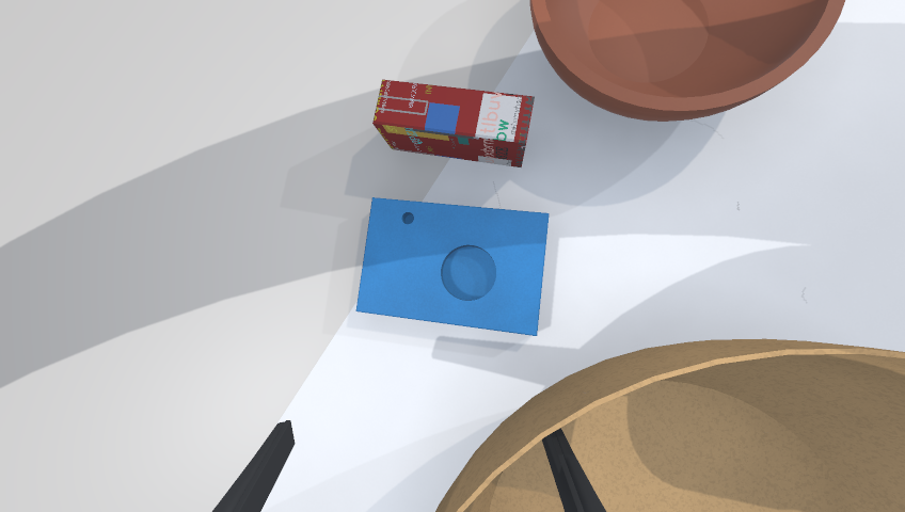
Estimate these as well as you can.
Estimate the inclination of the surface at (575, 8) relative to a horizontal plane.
30°
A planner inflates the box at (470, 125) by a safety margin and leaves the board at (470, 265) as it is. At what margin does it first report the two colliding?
2 cm
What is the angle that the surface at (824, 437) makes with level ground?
57°
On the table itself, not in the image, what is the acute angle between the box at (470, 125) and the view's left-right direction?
11°
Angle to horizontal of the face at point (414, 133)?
89°
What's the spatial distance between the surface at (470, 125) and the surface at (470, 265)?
6 cm
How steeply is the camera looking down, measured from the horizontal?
81°
